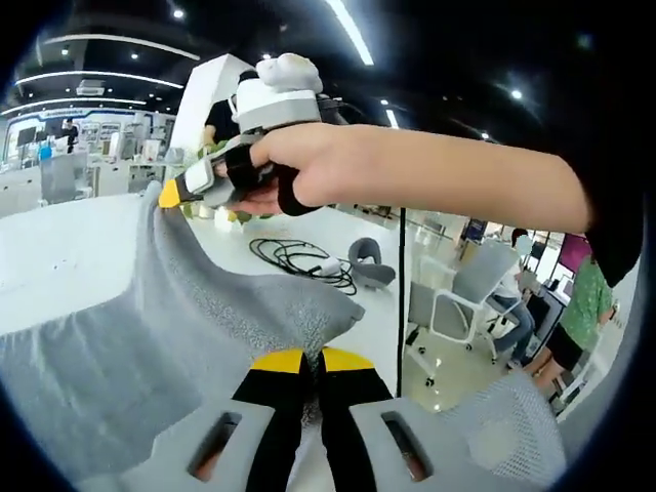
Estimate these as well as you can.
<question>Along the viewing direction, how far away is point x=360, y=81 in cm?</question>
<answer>286.2 cm</answer>
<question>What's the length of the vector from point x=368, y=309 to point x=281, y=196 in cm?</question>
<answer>35.7 cm</answer>
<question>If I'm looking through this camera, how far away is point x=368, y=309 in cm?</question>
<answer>45.9 cm</answer>
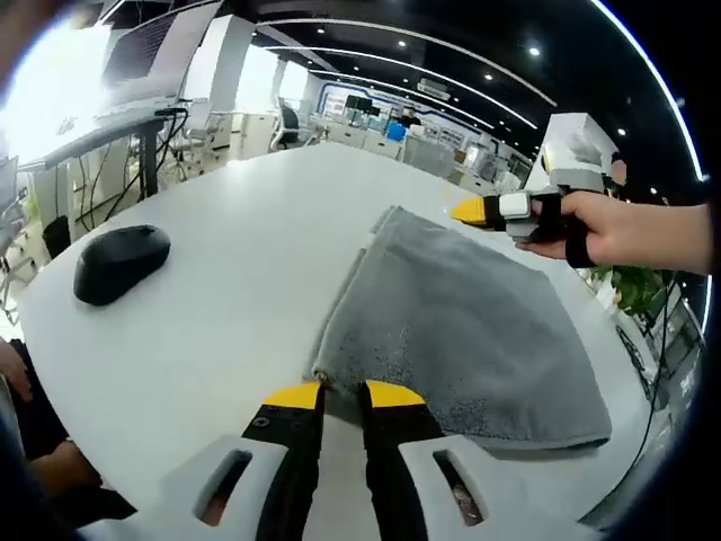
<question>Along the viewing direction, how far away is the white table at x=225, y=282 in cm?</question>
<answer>16.9 cm</answer>
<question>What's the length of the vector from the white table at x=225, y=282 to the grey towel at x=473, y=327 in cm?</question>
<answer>21.8 cm</answer>
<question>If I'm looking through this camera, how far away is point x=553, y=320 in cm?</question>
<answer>26.4 cm</answer>
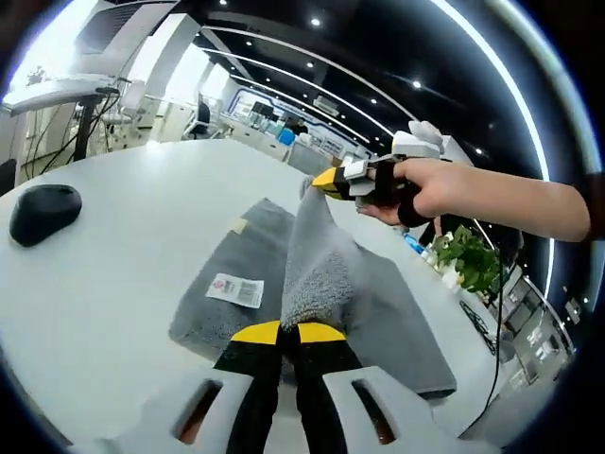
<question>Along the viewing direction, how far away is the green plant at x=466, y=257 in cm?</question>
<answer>62.8 cm</answer>
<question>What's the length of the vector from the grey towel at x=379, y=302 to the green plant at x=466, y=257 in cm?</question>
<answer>68.9 cm</answer>
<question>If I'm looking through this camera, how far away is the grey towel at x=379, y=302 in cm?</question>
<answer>29.2 cm</answer>
